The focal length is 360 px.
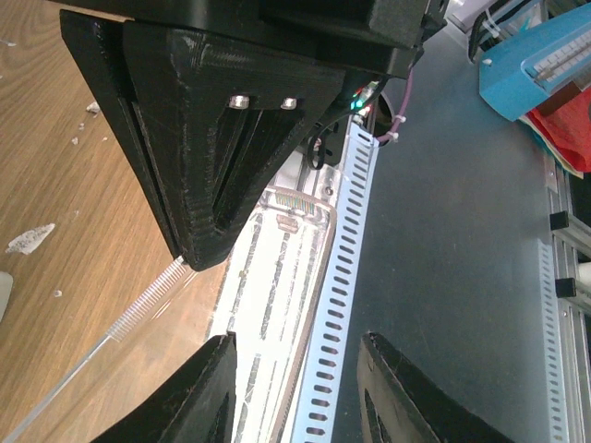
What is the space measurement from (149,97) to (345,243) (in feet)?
0.993

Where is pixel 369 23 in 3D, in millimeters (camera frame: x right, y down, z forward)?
(14, -39, 69)

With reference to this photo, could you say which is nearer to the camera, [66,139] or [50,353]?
[50,353]

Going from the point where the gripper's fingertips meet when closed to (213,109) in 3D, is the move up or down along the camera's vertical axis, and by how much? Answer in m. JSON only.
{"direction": "up", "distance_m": 0.060}

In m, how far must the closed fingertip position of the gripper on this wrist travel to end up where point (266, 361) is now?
0.215

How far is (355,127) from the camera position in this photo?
420 mm

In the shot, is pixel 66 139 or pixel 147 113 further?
pixel 66 139

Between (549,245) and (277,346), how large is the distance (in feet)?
1.709

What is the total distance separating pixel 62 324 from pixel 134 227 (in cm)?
7.9

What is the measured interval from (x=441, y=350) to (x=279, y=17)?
1.325ft

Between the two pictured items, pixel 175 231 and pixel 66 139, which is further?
pixel 66 139

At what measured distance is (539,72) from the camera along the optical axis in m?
0.550

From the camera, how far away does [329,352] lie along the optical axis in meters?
0.324

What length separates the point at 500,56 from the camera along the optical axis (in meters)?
0.587

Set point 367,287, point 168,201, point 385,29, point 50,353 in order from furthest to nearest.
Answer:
point 367,287 > point 50,353 > point 168,201 > point 385,29

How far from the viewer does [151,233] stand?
0.275 metres

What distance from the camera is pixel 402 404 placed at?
0.061 m

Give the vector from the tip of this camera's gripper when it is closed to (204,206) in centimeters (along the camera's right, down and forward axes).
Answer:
(-2.7, -4.0, 1.0)

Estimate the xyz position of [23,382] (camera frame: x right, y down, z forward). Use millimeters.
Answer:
(-162, 94, 215)

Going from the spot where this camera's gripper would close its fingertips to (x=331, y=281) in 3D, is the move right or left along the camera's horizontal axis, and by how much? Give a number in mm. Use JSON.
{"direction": "right", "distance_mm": 35}

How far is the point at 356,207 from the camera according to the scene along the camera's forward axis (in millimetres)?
387

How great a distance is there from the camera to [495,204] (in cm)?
53.1

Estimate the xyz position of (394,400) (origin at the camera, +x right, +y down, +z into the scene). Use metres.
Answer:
(0.018, 0.032, 0.066)

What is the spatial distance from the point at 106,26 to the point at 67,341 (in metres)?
0.218

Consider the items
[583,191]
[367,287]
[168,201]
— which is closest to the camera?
[168,201]

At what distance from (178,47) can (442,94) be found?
0.549 meters

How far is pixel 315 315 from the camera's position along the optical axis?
0.328 meters
